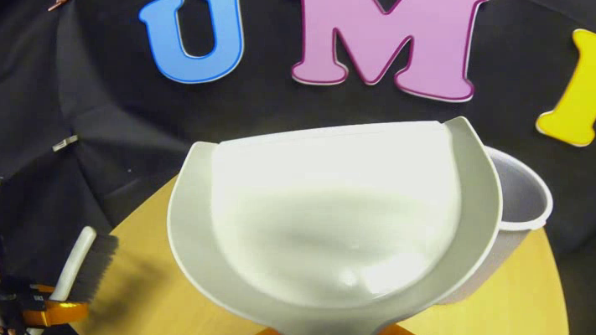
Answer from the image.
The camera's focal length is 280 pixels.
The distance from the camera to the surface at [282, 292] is 5.6 inches.
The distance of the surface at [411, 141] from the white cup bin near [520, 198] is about 11.8 inches.
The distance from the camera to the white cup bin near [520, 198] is 11.9 inches.
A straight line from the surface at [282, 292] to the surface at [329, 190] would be 3.1 inches long.
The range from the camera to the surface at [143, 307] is 15.1 inches.
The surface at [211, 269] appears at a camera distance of 5.5 inches.
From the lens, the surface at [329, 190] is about 6.7 inches away.
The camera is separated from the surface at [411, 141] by 6.7 inches.
